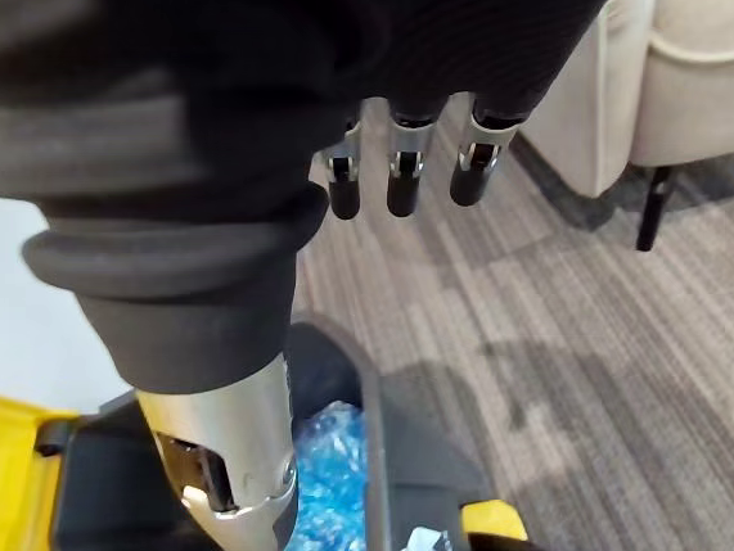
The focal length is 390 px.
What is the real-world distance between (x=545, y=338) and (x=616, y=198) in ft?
0.875

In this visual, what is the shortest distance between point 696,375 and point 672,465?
0.115m

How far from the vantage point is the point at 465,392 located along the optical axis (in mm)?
576

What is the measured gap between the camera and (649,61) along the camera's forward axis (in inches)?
12.86

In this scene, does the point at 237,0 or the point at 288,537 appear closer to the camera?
the point at 237,0

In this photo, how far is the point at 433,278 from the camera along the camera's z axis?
705 millimetres

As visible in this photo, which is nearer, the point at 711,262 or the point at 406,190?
the point at 406,190

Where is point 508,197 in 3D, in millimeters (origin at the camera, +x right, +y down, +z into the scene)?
(260, -144, 735)

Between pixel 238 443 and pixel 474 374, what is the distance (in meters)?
0.563

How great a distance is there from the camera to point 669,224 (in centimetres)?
59.7

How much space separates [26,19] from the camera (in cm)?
3.4

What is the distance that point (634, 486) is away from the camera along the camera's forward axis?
0.455 meters

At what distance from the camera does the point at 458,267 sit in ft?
2.284

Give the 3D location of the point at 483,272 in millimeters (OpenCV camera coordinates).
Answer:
(198, -4, 671)

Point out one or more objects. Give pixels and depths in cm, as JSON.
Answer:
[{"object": "beige seat", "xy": [702, 55], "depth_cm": 31.1}]

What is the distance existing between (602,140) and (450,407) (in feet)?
1.270

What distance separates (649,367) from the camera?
1.682 ft

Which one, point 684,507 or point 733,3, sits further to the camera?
point 684,507
